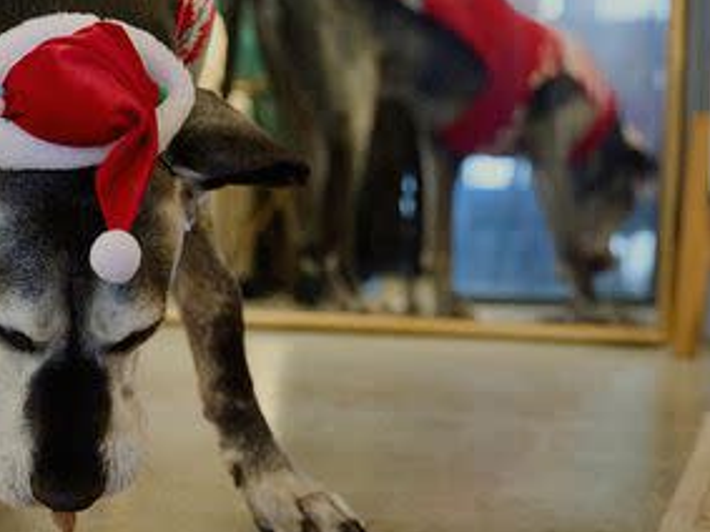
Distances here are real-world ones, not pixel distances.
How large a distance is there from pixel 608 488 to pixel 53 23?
1.23m

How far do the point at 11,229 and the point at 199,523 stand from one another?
80 cm

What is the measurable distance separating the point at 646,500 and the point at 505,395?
816 mm

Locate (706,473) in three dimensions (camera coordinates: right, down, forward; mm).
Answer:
(485, 287, 2458)

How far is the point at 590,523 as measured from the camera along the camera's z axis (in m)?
2.21

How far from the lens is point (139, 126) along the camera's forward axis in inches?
54.5

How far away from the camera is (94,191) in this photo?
1.42 metres

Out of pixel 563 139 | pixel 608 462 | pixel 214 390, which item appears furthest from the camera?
pixel 563 139

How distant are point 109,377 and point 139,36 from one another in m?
0.30

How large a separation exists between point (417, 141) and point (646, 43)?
532 millimetres

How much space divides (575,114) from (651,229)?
300mm

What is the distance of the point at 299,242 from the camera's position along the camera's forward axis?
3.98m

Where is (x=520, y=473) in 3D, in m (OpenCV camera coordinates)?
(0.23, 0.29, 2.50)

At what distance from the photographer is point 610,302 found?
383 centimetres

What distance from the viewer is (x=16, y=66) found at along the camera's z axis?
1.41 m

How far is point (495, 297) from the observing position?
3.88 m

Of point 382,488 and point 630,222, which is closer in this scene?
point 382,488

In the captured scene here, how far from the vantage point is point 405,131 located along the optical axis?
3872 millimetres

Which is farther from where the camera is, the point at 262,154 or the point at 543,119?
the point at 543,119

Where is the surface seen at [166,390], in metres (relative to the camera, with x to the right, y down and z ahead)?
(-0.33, 0.22, 3.06)

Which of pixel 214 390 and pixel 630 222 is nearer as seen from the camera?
pixel 214 390

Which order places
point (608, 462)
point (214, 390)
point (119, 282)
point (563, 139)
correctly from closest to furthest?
point (119, 282) < point (214, 390) < point (608, 462) < point (563, 139)

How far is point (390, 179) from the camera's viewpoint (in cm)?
389
